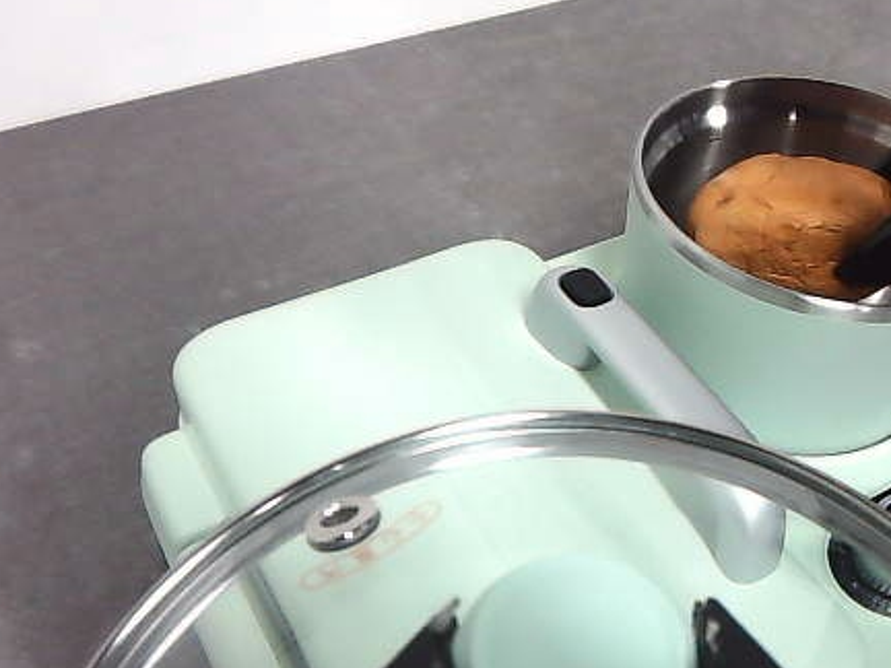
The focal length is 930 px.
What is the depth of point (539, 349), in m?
0.385
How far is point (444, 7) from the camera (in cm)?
70.6
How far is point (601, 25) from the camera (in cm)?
73.7
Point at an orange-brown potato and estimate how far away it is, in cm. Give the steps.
Location: (782, 217)
Edges: (700, 190), (862, 238)
Size in the image = sqrt((862 - 700)**2 + (238 - 190)**2) = 169 px
Physical size ~ 7.3 cm
Depth = focal length * physical size / size in the image = 930 * 7.3 / 169 = 40.2 cm
